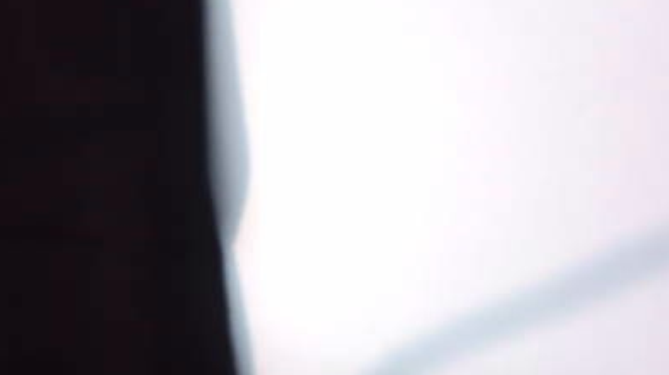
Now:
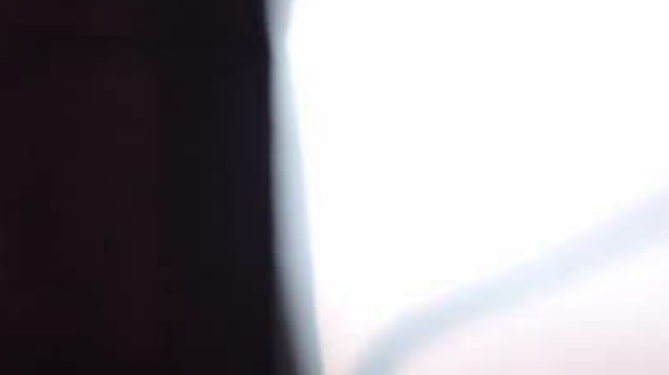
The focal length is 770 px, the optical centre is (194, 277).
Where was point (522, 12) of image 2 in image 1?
[421, 214]
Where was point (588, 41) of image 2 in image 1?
[474, 240]
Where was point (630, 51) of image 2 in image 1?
[507, 251]
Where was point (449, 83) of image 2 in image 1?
[367, 264]
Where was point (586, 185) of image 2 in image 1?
[481, 354]
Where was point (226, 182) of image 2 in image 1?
[185, 329]
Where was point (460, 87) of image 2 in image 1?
[376, 267]
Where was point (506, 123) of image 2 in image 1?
[414, 299]
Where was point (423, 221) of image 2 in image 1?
[352, 374]
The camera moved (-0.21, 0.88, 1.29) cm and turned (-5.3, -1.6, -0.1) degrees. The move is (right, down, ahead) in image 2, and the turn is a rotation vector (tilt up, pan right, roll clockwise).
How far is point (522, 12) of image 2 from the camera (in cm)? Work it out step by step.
In image 1: (421, 214)
Lens distortion: small
Without the rotation = (421, 214) rotated by (5.3, 1.6, 0.1) degrees = (448, 141)
Disparity in y = 141 - 12 = 129 px
Pixels from centre = 141 - 277 = -136 px
Depth = (focal length × move down - pixels from centre × move ahead) / disparity = (770 × 0.88 - (-136) × 1.29) / 129 = (677.6 - (-175.44)) / 129 = 853.04 / 129 = 6.6 cm
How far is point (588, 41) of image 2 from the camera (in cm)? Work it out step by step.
In image 1: (474, 240)
Lens distortion: small
Without the rotation = (474, 240) rotated by (5.3, 1.6, 0.1) degrees = (501, 168)
Disparity in y = 168 - 41 = 127 px
Pixels from centre = 168 - 277 = -109 px
Depth = (focal length × move down - pixels from centre × move ahead) / disparity = (770 × 0.88 - (-109) × 1.29) / 127 = (677.6 - (-140.61)) / 127 = 818.21 / 127 = 6.4 cm
